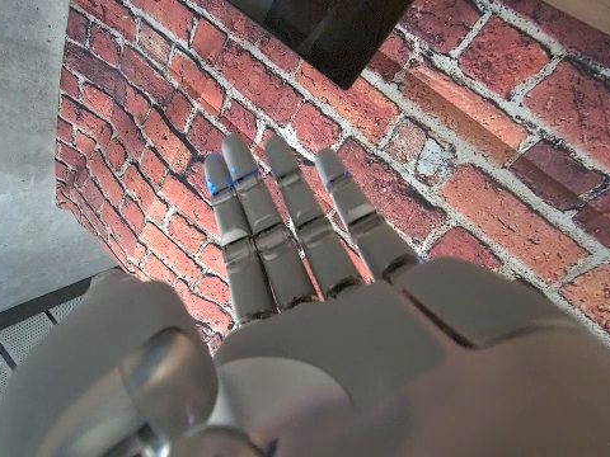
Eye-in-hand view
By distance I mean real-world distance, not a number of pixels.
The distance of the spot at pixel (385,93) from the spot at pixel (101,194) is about 73.2 centimetres.
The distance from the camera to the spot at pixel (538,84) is 40.2 centimetres.
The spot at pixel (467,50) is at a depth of 41.6 centimetres.
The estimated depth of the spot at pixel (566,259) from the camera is 43.0 centimetres.
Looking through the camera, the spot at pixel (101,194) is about 70.8 centimetres away.
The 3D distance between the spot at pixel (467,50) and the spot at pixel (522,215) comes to 21.8 centimetres.
